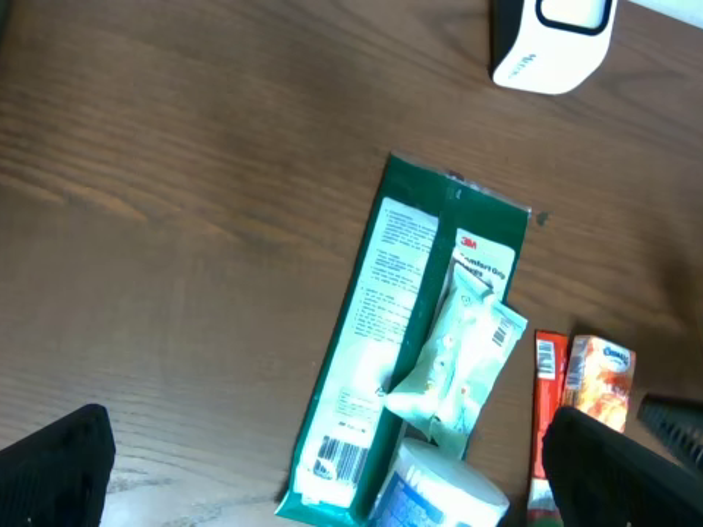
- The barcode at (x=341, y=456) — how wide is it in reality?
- 34 millimetres
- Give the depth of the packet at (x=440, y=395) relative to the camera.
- 352 millimetres
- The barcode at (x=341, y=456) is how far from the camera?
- 360 millimetres
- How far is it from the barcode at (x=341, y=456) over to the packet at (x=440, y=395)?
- 87 millimetres
